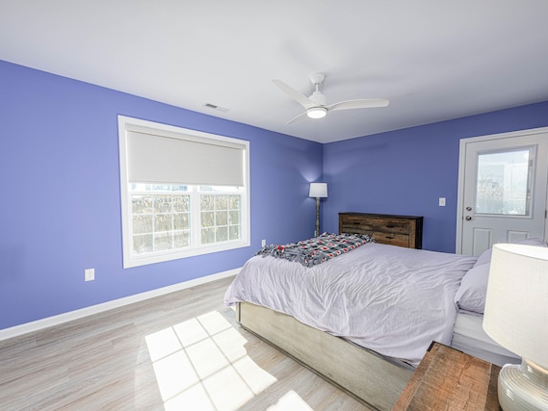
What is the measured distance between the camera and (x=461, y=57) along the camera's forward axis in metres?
2.02

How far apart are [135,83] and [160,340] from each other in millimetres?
2555

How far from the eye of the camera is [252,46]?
194cm

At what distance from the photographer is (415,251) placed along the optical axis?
259 centimetres

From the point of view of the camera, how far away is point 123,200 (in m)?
2.93

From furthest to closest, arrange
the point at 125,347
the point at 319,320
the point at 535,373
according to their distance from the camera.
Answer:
the point at 125,347 > the point at 319,320 > the point at 535,373

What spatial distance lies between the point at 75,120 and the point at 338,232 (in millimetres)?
4238

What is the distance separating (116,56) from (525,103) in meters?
4.53

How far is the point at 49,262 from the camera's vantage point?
98.5 inches

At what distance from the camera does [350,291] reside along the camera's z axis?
166 cm

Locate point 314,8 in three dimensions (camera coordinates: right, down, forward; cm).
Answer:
(25, -123, 153)

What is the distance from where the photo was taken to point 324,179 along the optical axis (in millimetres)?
5382

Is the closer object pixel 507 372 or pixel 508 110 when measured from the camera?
pixel 507 372

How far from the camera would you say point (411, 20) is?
161 centimetres

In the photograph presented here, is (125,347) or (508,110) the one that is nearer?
(125,347)

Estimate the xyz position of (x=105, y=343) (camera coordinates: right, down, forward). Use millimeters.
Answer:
(-1477, 1213, 2240)

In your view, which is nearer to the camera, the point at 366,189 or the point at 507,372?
the point at 507,372

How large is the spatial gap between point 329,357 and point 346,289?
1.58 ft

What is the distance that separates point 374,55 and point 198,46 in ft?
4.67

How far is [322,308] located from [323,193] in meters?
3.36

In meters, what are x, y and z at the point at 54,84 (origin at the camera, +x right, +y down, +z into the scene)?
(-2.13, -1.18, 2.49)

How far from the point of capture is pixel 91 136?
2701mm

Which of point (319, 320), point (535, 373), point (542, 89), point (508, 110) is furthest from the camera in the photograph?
point (508, 110)
